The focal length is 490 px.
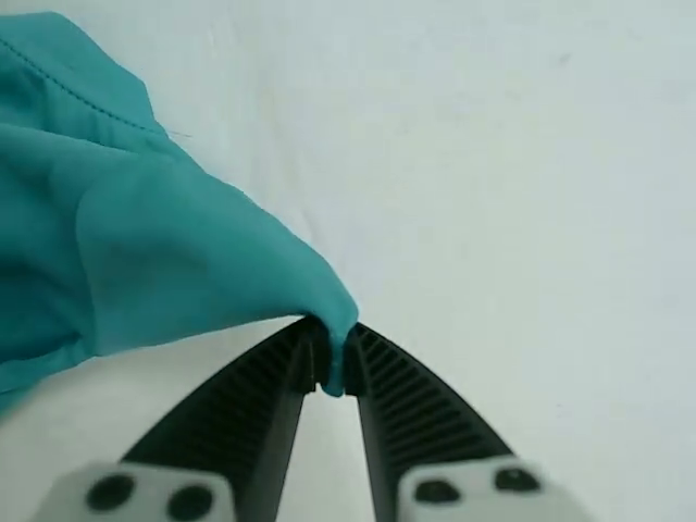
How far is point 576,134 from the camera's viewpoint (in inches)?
7.95

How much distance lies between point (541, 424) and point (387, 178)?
130 mm

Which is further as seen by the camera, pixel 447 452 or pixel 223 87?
pixel 223 87

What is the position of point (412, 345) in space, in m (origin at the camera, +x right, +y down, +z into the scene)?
(0.023, 0.037, 0.216)

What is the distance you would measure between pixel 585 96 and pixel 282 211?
5.21 inches

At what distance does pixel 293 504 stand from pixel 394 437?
0.537 ft

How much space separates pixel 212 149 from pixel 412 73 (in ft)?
0.285

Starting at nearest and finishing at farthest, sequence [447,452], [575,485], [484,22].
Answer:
[447,452]
[484,22]
[575,485]

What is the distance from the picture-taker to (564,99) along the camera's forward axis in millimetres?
200

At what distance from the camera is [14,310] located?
18.6 cm

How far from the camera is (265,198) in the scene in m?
0.205

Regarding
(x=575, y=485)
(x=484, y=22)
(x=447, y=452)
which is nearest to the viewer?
(x=447, y=452)

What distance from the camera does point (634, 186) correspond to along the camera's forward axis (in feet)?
0.675

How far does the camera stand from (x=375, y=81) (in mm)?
198

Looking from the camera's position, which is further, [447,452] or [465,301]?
[465,301]

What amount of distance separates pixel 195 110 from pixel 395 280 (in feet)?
0.354

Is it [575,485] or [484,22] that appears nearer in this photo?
[484,22]

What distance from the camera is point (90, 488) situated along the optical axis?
0.072 metres

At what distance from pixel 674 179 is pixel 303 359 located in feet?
0.585

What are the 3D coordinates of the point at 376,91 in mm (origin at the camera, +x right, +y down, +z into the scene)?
(7, -69, 199)

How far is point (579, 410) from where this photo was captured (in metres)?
0.222

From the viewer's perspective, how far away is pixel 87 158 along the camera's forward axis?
174mm

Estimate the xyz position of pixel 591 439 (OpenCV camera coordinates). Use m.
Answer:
(0.105, 0.081, 0.224)
